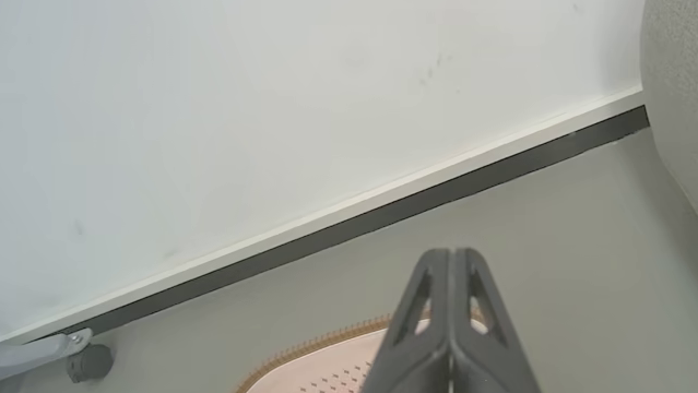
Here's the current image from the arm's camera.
Estimate, in the real 3D scene, the distance from the point at column 510, row 250 to the point at column 244, row 230. Measure in centimeters.
=> They're about 40.3 cm apart.
Tell me the distance from the viewpoint to the point at column 645, row 349. Measure in centimeters.
=> Estimated at 47.1 cm.
Of the two, the point at column 310, row 76 and the point at column 244, row 230, which is closest to the camera?
=> I'd say the point at column 310, row 76.
From where this photo was taken, how far away is the point at column 80, row 386? Measure in centimeters.
=> Somewhere near 92.3 cm.
